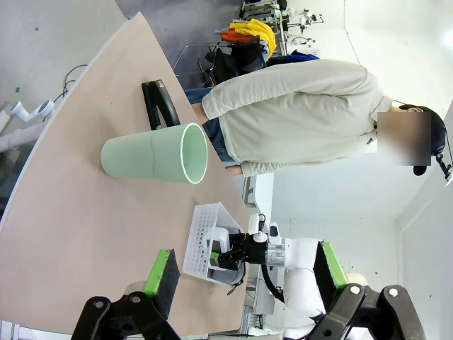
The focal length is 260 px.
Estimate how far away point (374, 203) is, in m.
3.44
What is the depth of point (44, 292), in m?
0.26
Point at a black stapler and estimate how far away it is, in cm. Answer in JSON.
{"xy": [156, 95], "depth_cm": 47.9}
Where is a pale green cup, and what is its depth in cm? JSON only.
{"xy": [167, 154], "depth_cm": 32.7}
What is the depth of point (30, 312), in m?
0.23
